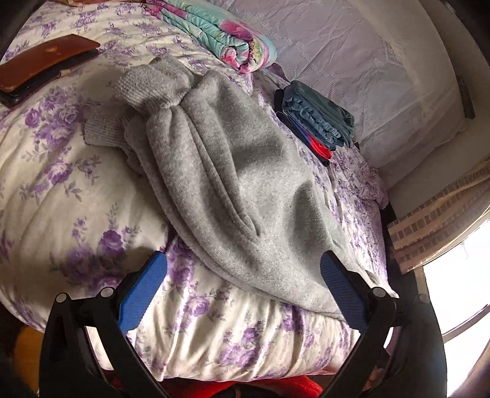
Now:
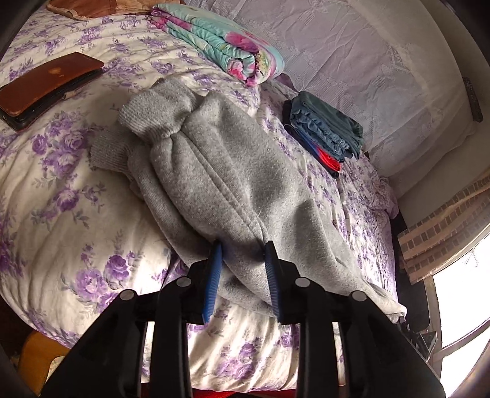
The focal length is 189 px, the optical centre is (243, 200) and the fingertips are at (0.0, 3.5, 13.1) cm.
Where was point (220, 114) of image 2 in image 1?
[219, 93]
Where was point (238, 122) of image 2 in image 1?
[238, 101]
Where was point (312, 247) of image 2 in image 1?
[312, 229]
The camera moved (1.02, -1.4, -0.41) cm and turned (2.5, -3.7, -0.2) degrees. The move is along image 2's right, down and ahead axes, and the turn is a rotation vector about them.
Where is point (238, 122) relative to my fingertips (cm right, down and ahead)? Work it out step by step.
In image 1: (238, 101)
Lens distortion: too large to triangulate
Depth by eye ≈ 14.8 cm
Right of the camera ≈ -0.4 cm
Down from the camera ≈ -6.5 cm
From the fingertips = (right, down, depth) − fingertips = (-0.4, -6.5, 14.8) − (0.0, 3.5, 13.1) = (-0.4, -10.0, 1.7) cm
Between the fingers? no
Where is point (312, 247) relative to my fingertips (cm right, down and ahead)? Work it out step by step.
In image 1: (312, 229)
Lens distortion: too large to triangulate
Depth by eye ≈ 17.9 cm
Right of the camera ≈ 7.1 cm
Down from the camera ≈ 4.8 cm
From the fingertips = (right, down, depth) − fingertips = (7.1, 4.8, 17.9) − (0.0, 3.5, 13.1) = (7.1, 1.3, 4.8) cm
Between the fingers? no
